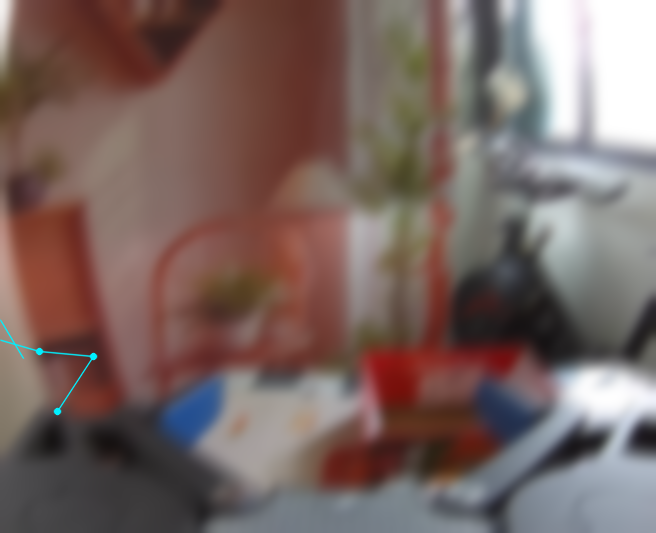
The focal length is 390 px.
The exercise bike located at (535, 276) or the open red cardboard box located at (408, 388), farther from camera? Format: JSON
{"value": "exercise bike"}

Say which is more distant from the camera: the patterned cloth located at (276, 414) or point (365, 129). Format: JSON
{"value": "point (365, 129)"}

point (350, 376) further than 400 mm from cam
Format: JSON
{"value": true}

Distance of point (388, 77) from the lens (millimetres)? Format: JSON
{"value_mm": 881}

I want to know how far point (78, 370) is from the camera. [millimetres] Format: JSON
{"value_mm": 745}

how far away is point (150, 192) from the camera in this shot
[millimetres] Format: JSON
{"value_mm": 734}

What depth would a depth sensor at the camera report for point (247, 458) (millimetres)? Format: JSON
{"value_mm": 525}

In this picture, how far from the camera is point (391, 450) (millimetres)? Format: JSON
{"value_mm": 412}

